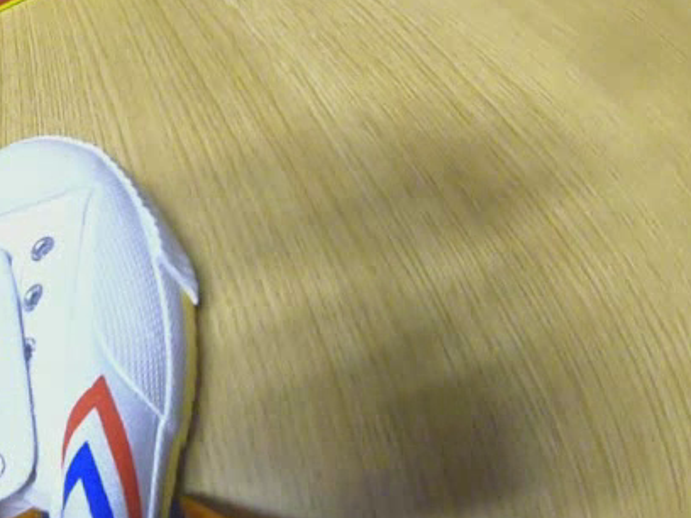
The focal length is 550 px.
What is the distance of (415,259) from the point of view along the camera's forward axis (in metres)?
0.186

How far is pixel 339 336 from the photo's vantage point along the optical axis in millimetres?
175

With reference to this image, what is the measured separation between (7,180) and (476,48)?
8.12 inches

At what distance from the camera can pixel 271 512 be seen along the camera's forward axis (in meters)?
0.150

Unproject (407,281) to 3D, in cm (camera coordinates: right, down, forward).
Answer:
(2.1, 0.8, 18.3)

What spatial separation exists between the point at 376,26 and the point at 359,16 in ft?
0.040

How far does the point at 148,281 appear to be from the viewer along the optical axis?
0.144 meters

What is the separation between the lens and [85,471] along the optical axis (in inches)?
4.21

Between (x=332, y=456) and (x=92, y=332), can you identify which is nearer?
(x=92, y=332)

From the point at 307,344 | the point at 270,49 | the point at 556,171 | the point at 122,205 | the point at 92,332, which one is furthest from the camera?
the point at 270,49

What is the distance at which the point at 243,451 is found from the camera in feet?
0.525

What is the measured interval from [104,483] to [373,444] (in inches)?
3.21

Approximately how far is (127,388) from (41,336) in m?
0.032

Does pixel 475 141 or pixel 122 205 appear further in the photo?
pixel 475 141

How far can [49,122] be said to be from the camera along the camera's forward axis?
0.229 m

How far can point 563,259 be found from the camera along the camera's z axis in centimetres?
18.4

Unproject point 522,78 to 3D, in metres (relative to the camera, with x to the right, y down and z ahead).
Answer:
(0.084, -0.085, 0.223)

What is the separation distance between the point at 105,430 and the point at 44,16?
30.8 cm

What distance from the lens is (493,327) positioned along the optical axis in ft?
0.572

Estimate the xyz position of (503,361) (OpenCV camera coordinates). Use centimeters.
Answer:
(5.2, 3.4, 16.9)

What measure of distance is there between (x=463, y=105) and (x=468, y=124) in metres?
0.011

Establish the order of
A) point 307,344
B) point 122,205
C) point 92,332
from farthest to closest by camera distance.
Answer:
point 307,344, point 122,205, point 92,332

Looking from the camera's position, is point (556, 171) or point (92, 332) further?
point (556, 171)
